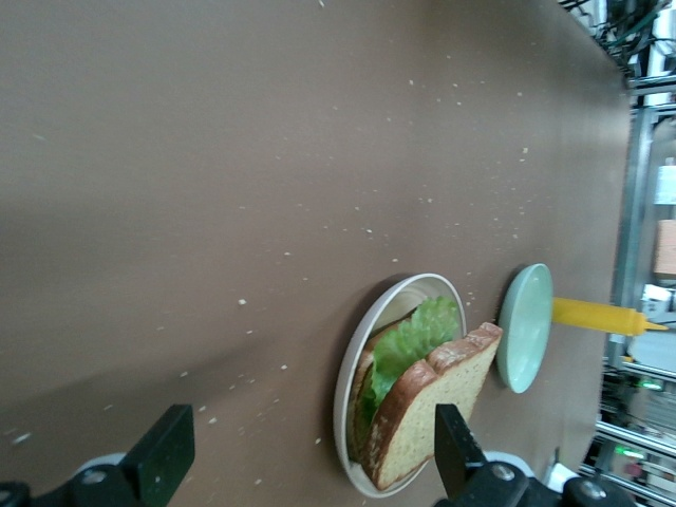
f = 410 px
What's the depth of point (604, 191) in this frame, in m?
1.090m
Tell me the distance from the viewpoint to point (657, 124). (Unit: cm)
181.5cm
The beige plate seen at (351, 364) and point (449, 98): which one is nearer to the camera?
The beige plate seen at (351, 364)
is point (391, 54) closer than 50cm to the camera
Yes
